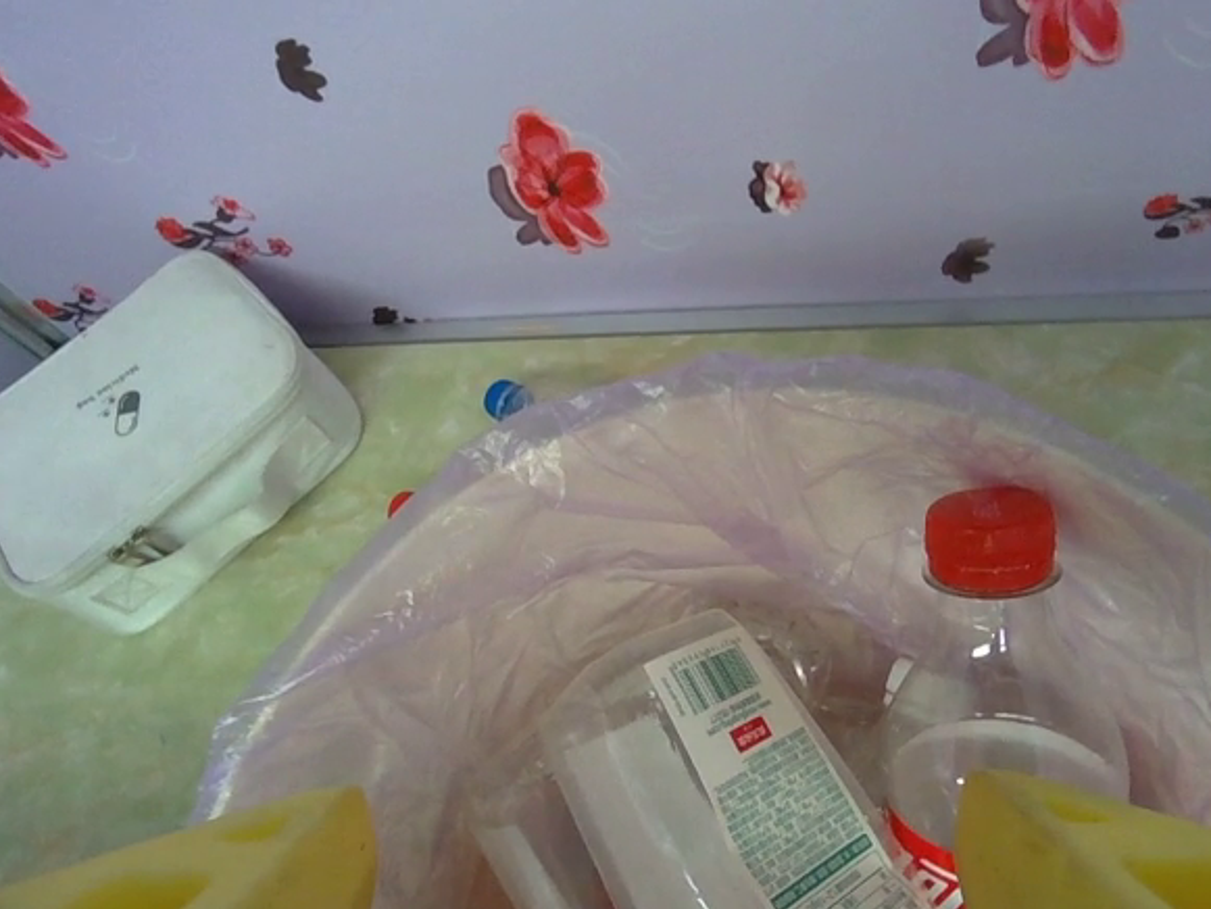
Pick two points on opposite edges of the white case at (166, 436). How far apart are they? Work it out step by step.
Physical size ≈ 25.3 cm
Endpoints: (0, 569), (295, 334)
Size in pixels = √((295 - 0)² + (569 - 334)²) = 377 px
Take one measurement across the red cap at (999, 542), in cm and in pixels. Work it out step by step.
Physical size ≈ 3.1 cm
Endpoints: (926, 542), (1055, 542)
Size in pixels = 1055 - 926 = 129 px
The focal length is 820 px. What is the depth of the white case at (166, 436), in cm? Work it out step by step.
Depth = focal length × physical size / size in pixels = 820 × 25.3 / 377 = 55.0 cm
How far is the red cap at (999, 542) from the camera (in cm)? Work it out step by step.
Depth = focal length × physical size / size in pixels = 820 × 3.1 / 129 = 19.7 cm
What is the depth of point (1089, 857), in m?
0.071
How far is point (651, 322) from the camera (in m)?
0.643
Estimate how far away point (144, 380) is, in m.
0.607
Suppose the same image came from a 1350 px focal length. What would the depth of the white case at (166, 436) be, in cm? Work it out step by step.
Depth = focal length × physical size / size in pixels = 1350 × 25.3 / 377 = 90.6 cm
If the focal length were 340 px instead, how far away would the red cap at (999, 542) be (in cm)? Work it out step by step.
Depth = focal length × physical size / size in pixels = 340 × 3.1 / 129 = 8.2 cm
